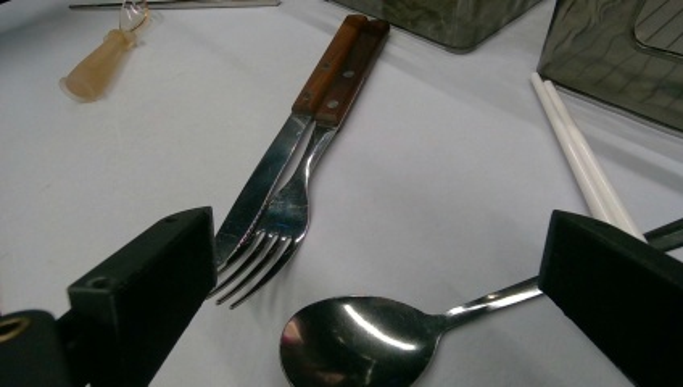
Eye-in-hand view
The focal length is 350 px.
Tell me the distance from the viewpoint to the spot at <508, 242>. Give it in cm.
13.2 cm
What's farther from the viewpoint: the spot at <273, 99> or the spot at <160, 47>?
The spot at <160, 47>
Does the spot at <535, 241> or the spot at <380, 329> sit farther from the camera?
The spot at <535, 241>
